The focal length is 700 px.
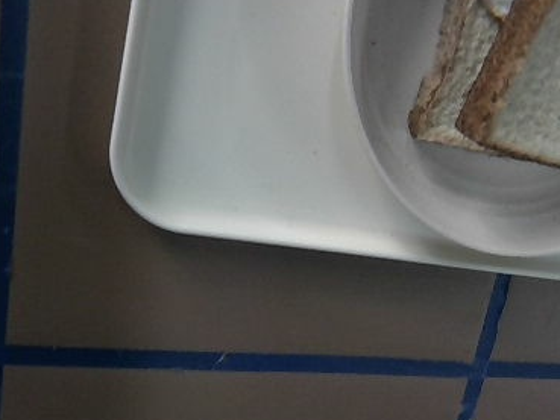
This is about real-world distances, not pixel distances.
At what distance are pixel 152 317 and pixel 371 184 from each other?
0.117m

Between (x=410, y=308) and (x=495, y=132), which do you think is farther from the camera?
(x=410, y=308)

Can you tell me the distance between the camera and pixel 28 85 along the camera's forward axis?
27.2 centimetres

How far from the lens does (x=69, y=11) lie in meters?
0.269

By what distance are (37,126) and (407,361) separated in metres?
0.211

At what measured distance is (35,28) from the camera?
0.267m

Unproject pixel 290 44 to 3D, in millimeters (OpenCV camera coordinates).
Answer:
(4, -69, 296)

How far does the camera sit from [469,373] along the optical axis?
1.210 feet

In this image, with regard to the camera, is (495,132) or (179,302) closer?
(495,132)

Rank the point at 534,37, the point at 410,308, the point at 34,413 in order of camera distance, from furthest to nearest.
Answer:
the point at 410,308 > the point at 34,413 > the point at 534,37

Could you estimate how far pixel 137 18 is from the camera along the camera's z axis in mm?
269

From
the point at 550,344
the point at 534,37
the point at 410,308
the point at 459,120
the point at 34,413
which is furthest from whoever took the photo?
the point at 550,344

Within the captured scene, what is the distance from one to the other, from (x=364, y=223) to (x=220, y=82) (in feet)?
0.310

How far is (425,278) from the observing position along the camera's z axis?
0.348 m

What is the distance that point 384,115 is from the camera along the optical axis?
0.316 meters

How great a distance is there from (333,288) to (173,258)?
0.079 metres

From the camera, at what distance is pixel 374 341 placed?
348mm

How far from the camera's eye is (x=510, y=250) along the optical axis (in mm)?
339

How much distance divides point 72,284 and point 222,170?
81mm

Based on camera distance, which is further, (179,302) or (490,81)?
(179,302)

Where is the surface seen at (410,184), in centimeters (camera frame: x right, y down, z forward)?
(6.0, -1.2, 32.7)

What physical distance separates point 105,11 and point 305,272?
5.71 inches

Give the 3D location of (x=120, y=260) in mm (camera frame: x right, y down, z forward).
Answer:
(-69, 22, 302)
